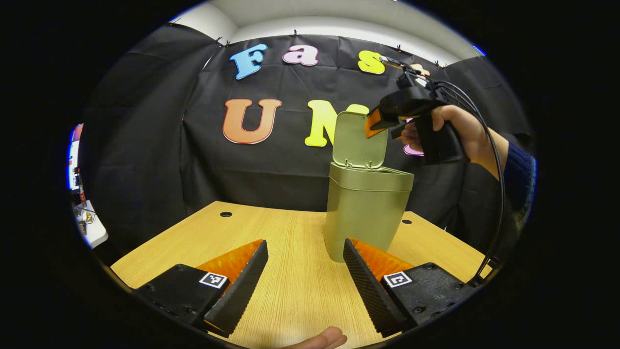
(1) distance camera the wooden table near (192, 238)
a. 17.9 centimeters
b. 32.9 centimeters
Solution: b
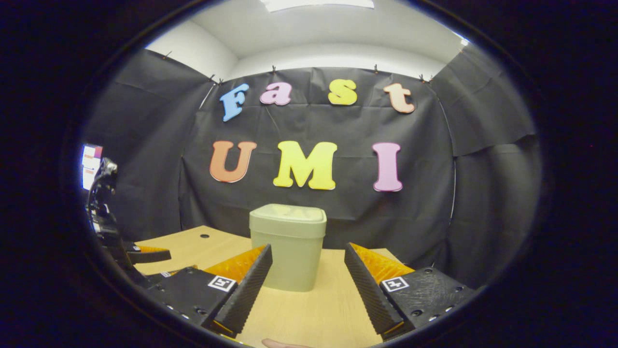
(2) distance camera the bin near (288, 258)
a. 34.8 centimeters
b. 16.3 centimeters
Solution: a
